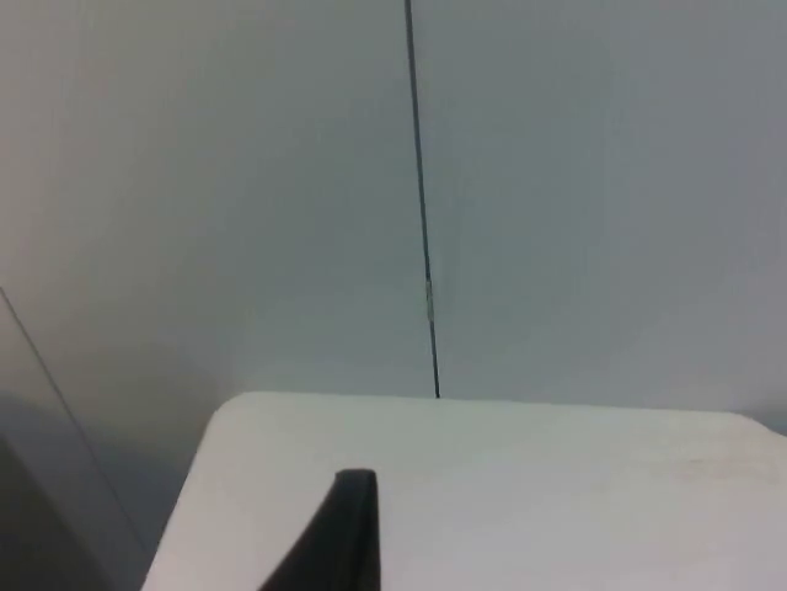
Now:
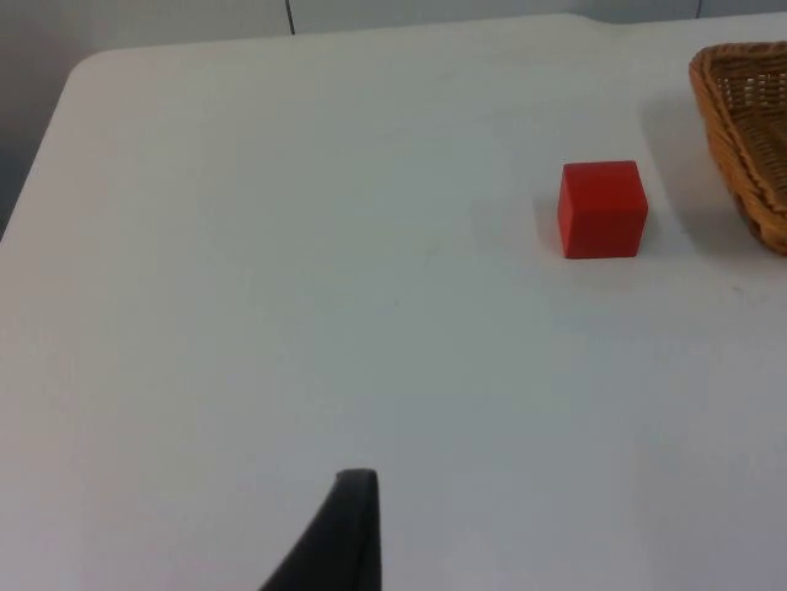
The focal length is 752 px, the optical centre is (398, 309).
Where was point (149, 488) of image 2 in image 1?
out of view
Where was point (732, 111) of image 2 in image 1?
out of view
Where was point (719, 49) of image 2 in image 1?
out of view
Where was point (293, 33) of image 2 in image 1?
[438, 397]
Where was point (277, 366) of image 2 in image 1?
out of view
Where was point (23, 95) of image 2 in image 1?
[164, 420]
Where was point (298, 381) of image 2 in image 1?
out of view
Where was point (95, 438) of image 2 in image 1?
out of view
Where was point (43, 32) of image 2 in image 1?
[193, 376]
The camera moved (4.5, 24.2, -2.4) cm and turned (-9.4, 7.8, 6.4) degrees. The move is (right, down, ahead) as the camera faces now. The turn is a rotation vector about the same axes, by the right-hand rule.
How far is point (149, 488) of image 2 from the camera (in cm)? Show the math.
Same point in image 1: out of view, so can't triangulate
Estimated depth ≈ 43.9 cm
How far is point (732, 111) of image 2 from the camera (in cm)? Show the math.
Same point in image 1: out of view, so can't triangulate
Estimated depth ≈ 61.3 cm
